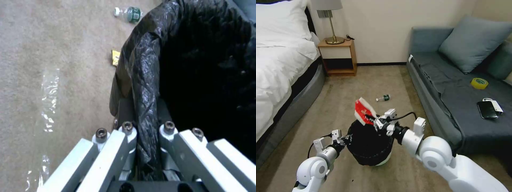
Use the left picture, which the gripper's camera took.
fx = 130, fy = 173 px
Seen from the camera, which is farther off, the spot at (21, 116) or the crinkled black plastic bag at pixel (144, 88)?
spot at (21, 116)
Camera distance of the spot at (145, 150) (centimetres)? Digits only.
8.5
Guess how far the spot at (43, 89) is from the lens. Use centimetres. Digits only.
38.9
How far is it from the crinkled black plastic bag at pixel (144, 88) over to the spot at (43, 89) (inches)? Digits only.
15.6
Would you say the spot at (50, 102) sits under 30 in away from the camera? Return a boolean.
True
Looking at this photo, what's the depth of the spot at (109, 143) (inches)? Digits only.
2.9
